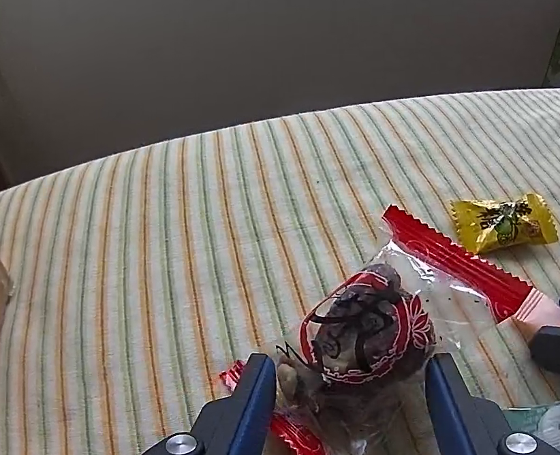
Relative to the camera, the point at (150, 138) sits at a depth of 67.2 cm.
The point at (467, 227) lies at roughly 16.8 cm from the camera.
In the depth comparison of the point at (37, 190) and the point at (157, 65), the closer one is the point at (37, 190).
